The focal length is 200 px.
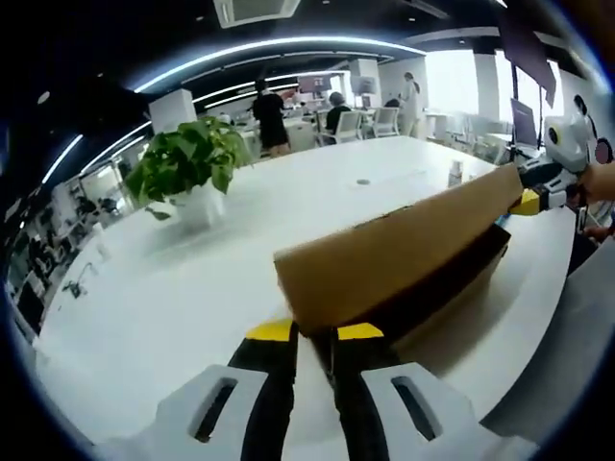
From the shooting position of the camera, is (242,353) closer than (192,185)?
Yes

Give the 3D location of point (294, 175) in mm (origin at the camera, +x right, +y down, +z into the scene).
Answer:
(-76, -199, 735)

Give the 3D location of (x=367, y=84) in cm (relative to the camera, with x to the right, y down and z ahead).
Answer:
(100.3, -274.5, 307.0)

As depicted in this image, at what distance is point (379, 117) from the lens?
9.099 ft

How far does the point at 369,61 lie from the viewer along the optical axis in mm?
4433

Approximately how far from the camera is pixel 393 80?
14.743 feet

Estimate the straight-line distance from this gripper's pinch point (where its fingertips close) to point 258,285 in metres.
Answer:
0.217

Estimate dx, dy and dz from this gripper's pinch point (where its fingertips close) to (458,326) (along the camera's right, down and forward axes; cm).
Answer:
(19.0, 7.6, 6.8)

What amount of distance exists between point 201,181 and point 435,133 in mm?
5042

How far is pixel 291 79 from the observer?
5.025 meters

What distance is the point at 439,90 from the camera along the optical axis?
11.308ft

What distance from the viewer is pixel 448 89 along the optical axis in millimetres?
3240

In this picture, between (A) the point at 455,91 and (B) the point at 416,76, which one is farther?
(B) the point at 416,76

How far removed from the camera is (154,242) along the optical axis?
0.502 m

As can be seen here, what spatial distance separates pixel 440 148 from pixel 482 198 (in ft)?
3.250

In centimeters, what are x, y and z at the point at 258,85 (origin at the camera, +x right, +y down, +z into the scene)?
(-74.8, -191.0, 214.8)

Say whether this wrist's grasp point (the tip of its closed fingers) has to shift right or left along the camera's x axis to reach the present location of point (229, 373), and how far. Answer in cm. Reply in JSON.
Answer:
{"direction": "left", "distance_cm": 2.8}

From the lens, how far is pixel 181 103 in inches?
140.43

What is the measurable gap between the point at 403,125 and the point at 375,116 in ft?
2.445

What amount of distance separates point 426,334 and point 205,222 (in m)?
0.561

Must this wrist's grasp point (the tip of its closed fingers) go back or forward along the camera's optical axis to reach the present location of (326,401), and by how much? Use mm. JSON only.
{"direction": "forward", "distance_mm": 32}

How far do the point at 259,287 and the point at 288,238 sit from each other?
130 millimetres

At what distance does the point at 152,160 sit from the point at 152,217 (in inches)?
20.62

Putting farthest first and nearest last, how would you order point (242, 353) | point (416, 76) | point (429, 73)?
1. point (416, 76)
2. point (429, 73)
3. point (242, 353)

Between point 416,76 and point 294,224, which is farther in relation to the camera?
point 416,76

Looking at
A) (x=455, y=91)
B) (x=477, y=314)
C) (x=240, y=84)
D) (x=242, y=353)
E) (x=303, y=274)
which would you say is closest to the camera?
(x=242, y=353)

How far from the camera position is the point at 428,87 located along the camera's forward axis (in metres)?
3.682
